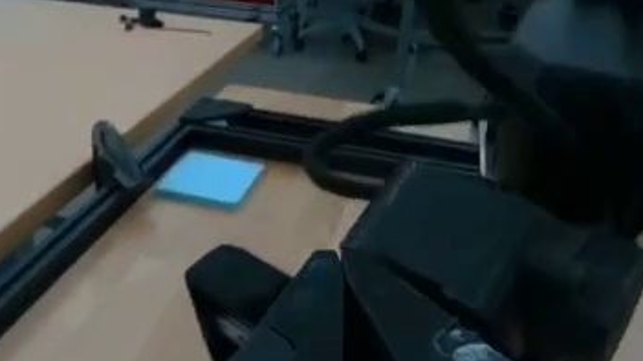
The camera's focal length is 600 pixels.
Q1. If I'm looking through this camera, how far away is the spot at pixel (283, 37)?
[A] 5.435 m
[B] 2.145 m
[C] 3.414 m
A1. [C]

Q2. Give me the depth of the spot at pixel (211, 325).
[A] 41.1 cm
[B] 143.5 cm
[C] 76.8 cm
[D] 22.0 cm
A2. [D]

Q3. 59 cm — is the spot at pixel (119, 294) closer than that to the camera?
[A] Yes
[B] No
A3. [A]

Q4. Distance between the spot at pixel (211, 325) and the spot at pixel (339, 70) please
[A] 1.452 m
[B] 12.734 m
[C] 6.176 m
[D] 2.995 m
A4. [D]

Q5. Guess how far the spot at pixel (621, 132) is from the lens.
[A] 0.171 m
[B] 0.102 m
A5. [A]

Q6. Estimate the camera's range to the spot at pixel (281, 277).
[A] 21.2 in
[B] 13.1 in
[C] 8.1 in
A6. [C]

